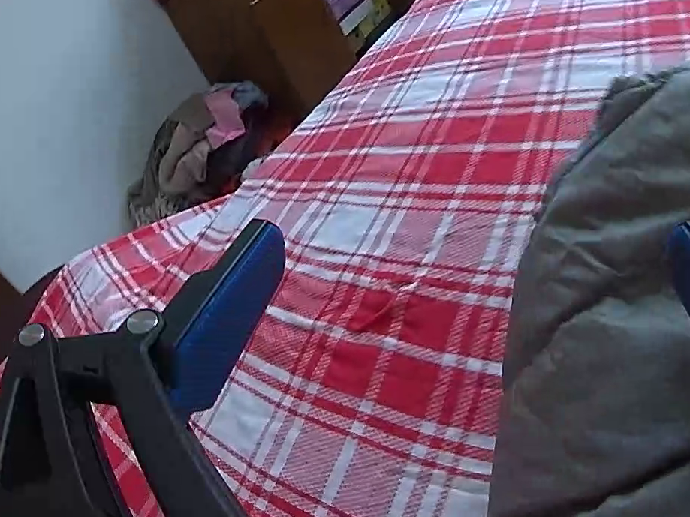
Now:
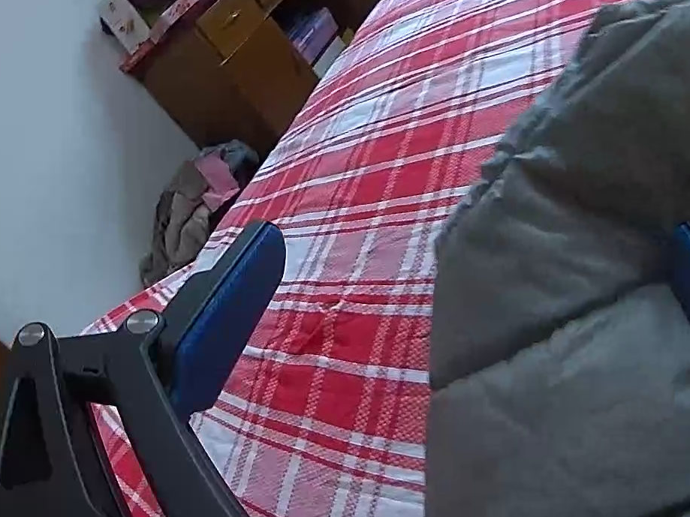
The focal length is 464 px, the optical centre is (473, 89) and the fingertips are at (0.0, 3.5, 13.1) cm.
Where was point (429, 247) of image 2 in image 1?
[515, 240]
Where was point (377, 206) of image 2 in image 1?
[455, 189]
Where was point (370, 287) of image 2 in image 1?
[447, 272]
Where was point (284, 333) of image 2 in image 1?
[342, 307]
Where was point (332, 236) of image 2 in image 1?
[401, 212]
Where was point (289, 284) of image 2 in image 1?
[347, 255]
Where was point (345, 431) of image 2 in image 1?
[413, 419]
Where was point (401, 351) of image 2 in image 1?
[482, 342]
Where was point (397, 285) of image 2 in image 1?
[479, 274]
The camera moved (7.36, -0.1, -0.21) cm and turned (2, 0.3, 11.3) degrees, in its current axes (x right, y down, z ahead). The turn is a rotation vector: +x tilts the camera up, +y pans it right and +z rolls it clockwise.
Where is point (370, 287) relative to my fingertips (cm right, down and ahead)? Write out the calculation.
Same point in image 1: (447, 272)
Lens distortion: too large to triangulate
Depth ≈ 27.6 cm
Right of the camera ≈ -6.7 cm
Down from the camera ≈ 12.9 cm
From the fingertips = (right, down, depth) − fingertips = (-6.7, 12.9, 27.6) − (0.0, 3.5, 13.1) = (-6.7, 9.4, 14.5) cm
Would closing now pinch that exact spot? no
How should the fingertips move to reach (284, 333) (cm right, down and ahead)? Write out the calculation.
Same point in image 1: (342, 307)
Lens distortion: too large to triangulate
Depth ≈ 27.2 cm
Right of the camera ≈ -13.2 cm
Down from the camera ≈ 17.1 cm
From the fingertips = (right, down, depth) − fingertips = (-13.2, 17.1, 27.2) − (0.0, 3.5, 13.1) = (-13.2, 13.6, 14.1) cm
Would closing now pinch that exact spot? no
